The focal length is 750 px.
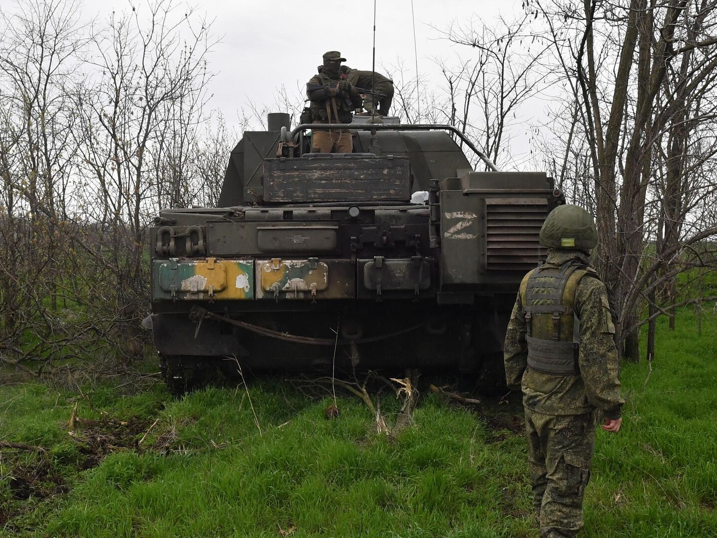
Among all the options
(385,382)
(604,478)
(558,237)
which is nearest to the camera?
(558,237)

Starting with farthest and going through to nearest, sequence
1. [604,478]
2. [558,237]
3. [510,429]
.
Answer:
[510,429], [604,478], [558,237]

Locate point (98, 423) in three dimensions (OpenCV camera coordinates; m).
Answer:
(-1.86, 1.11, 5.34)

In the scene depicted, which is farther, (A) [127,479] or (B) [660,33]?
(B) [660,33]

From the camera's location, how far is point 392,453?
4310 mm

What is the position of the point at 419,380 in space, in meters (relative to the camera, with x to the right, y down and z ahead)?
(0.52, 0.94, 6.26)

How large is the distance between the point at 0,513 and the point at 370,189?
3415mm

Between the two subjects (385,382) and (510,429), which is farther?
(385,382)

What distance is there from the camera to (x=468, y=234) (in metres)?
4.87

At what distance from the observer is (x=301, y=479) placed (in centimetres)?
407

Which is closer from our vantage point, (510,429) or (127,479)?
(127,479)

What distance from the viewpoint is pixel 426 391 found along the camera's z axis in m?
6.04

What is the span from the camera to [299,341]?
540 cm

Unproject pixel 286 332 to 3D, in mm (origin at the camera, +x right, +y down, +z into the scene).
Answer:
(-543, 472, 5595)

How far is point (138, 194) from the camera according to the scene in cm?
839

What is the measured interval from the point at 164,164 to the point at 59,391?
3.46 m

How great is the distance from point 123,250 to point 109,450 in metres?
4.01

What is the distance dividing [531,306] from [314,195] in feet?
9.42

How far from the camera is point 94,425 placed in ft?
17.4

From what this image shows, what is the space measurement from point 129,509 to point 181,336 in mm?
1940

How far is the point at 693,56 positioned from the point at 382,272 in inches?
141

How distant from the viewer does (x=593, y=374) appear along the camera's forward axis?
3128 mm

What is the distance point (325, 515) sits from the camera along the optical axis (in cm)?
363
